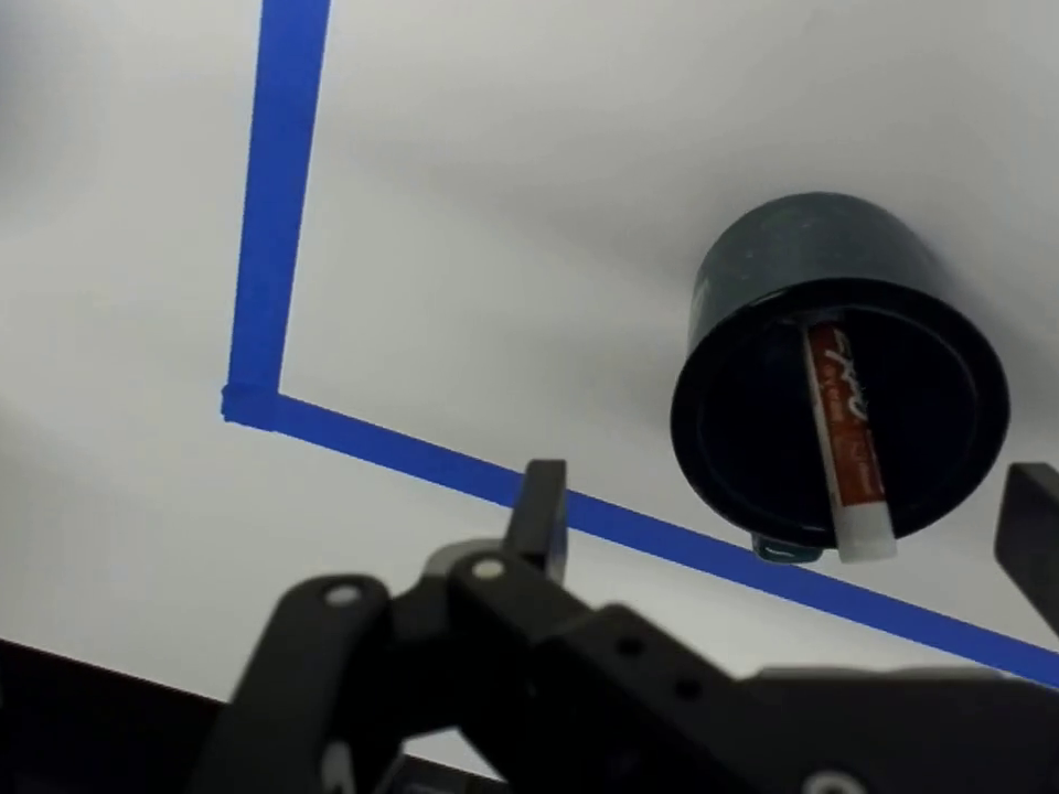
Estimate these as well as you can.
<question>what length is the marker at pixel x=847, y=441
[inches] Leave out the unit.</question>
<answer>3.2</answer>
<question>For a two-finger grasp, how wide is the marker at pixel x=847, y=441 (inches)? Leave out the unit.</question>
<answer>0.7</answer>
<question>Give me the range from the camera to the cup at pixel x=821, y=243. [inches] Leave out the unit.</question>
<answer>10.2</answer>
